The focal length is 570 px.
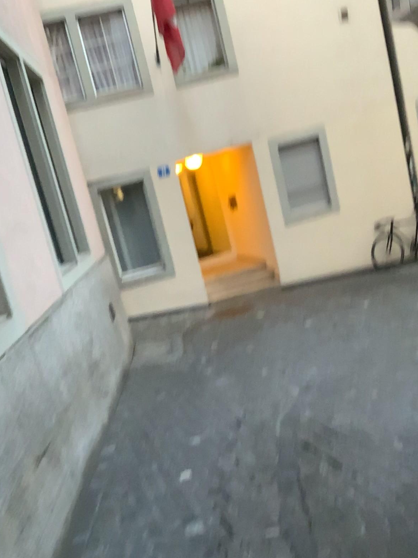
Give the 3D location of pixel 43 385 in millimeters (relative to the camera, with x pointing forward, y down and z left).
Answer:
(3537, 665, 1031)

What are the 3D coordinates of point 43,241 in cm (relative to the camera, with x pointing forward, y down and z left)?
(473, -32, 137)

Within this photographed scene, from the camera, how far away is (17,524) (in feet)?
8.32

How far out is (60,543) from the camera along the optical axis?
3080 millimetres

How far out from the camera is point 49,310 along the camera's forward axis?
162 inches

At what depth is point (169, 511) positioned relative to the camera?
3.37 meters

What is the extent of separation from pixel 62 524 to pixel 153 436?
1593mm

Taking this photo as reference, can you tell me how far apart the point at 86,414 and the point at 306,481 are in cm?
193

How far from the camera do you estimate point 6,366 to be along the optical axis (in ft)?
9.58

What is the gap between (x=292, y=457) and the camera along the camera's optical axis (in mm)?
3816

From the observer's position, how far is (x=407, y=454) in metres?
3.45

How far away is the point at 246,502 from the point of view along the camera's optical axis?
3.31 metres

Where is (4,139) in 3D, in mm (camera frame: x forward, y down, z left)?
(4131, -1014, 1491)

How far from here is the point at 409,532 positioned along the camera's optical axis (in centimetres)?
263
